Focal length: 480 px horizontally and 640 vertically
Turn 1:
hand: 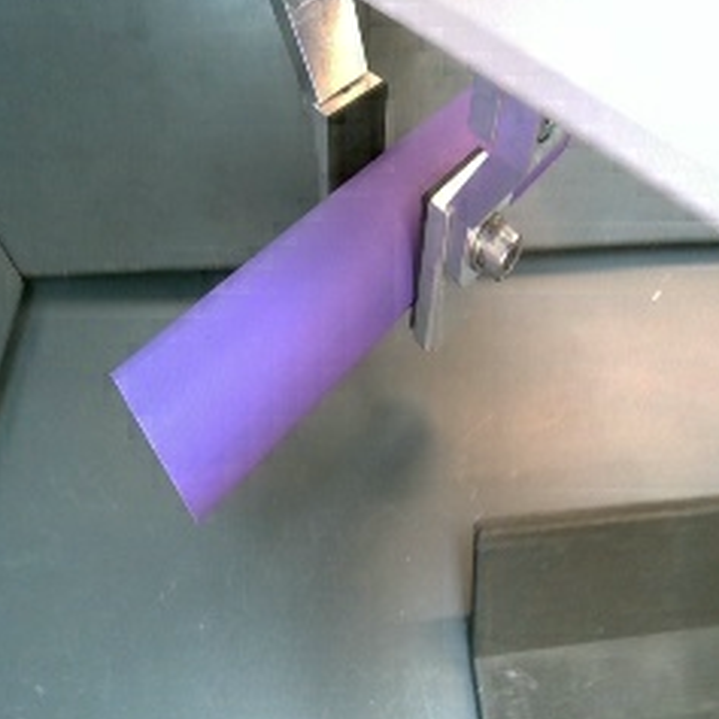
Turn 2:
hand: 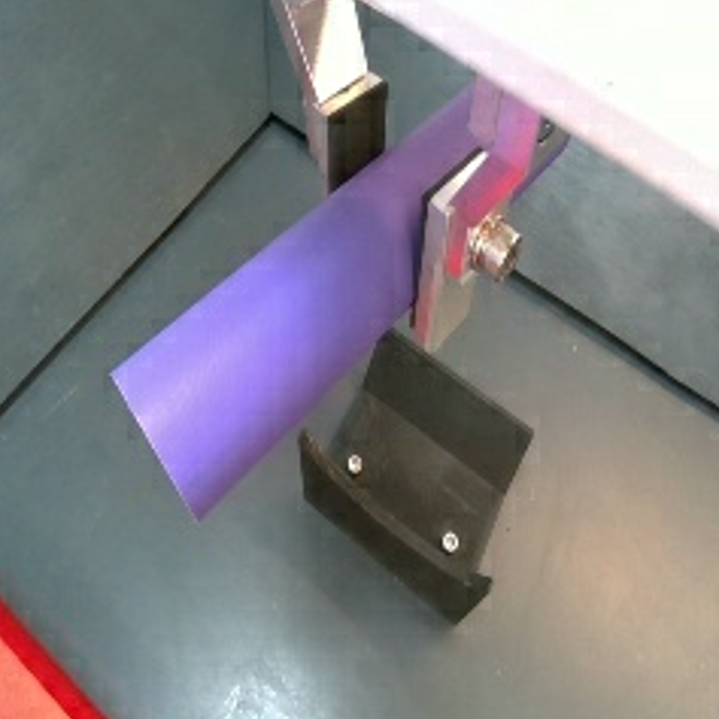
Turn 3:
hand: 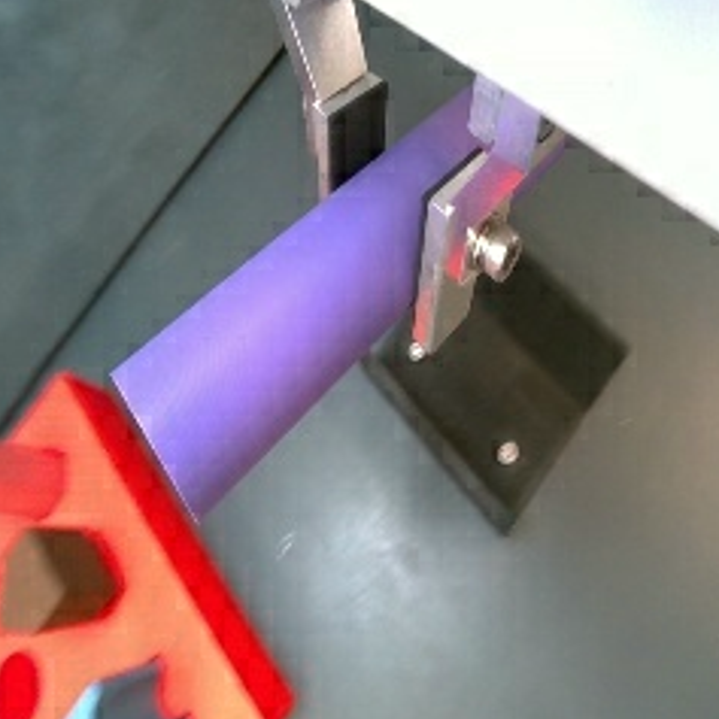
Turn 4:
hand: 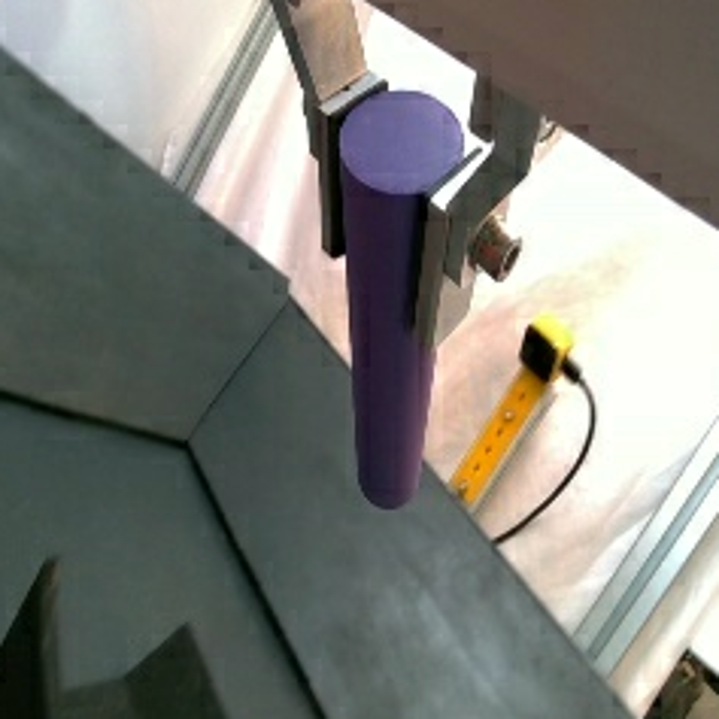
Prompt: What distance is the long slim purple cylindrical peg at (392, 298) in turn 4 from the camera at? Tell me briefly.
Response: About 13.8 centimeters.

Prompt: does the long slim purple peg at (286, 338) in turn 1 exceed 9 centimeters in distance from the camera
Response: yes

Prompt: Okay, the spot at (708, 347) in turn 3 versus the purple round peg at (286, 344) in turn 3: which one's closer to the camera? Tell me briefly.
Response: It's the purple round peg at (286, 344) in turn 3.

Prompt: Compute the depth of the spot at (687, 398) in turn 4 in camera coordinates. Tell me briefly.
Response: I'd say 49.0 centimeters.

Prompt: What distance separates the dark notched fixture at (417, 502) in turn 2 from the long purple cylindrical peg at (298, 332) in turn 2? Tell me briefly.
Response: ~22.4 centimeters

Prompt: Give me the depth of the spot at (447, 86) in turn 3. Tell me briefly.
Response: 36.7 centimeters.

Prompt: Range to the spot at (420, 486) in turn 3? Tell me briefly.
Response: That's 30.8 centimeters.

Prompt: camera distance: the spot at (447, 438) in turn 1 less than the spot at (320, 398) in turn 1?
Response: no

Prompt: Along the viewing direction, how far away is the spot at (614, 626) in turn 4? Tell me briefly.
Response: That's 44.4 centimeters.

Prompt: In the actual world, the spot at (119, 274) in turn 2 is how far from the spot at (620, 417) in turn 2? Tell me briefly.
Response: Looks like 41.3 centimeters.

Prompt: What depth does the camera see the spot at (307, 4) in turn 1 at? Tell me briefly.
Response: Roughly 13.5 centimeters.

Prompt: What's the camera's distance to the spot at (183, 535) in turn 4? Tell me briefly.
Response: It's roughly 41.2 centimeters from the lens.

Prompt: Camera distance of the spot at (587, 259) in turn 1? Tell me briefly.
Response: 27.0 centimeters.

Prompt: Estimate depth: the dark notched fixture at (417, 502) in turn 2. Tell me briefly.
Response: It's roughly 32.7 centimeters from the lens.

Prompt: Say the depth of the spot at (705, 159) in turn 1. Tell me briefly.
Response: About 5.7 centimeters.

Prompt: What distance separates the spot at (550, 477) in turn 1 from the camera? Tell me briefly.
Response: About 21.4 centimeters.

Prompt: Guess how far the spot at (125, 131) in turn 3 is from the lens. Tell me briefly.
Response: That's 37.6 centimeters.

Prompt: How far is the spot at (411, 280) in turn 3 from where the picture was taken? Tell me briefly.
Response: 14.2 centimeters from the camera.

